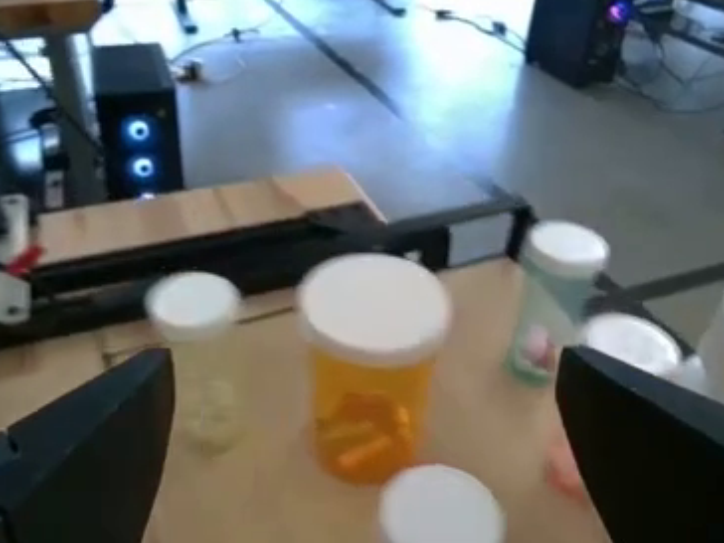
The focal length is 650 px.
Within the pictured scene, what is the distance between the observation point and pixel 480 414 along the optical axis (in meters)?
0.244

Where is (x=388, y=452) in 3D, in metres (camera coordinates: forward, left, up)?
(0.212, -0.008, -0.059)

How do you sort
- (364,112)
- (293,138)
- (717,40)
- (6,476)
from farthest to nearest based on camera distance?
(717,40) > (364,112) > (293,138) > (6,476)

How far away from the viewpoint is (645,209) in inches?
90.03

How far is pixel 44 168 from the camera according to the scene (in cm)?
210.9

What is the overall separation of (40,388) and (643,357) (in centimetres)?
39.1

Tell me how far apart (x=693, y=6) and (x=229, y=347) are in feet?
12.807

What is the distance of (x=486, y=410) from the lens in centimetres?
24.6

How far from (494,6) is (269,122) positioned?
1.996 m

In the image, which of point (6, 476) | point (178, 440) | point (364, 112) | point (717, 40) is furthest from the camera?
point (717, 40)

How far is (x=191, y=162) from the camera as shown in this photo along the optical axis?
2.398 m

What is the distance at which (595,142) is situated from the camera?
2.707 metres

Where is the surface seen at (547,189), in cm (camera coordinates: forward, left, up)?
(236.1, -66.1, 29.3)

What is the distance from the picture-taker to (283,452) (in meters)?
0.224

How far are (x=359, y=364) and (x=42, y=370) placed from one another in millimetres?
346

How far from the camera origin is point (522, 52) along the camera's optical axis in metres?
3.549

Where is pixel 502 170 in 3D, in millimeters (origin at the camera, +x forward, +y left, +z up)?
(2472, -523, 382)

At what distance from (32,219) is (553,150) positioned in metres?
2.364

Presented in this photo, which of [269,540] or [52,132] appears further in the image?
[52,132]

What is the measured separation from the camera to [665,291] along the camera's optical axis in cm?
191.3

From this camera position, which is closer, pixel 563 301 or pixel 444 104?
pixel 563 301

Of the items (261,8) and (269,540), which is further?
(261,8)

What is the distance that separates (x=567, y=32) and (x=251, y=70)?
5.086ft
